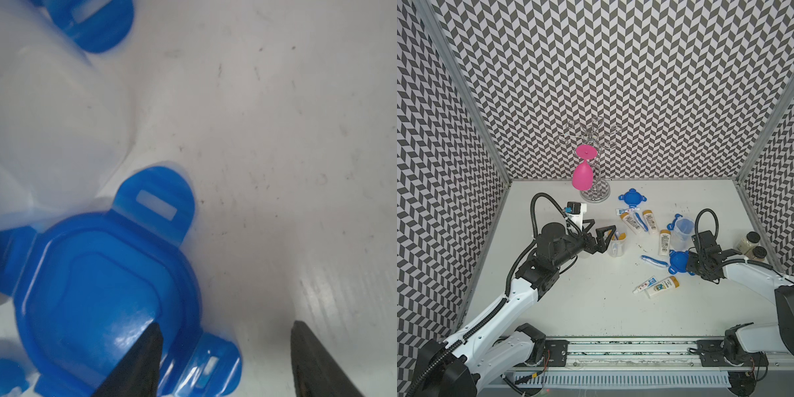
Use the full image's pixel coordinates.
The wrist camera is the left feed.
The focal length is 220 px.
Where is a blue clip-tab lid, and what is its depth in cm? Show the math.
Pixel: (104, 294)
Edges: (18, 330), (195, 279)
Apparent size = √((195 − 18)² + (330 − 279)²) = 184 px
Actual size ≈ 8.1 cm
Distance from the camera = focal length × actual size ÷ apparent size = 220 × 8.1 ÷ 184 = 9.7 cm
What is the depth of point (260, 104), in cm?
9.1
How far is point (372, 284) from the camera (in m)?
0.093
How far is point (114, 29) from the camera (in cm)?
9.1
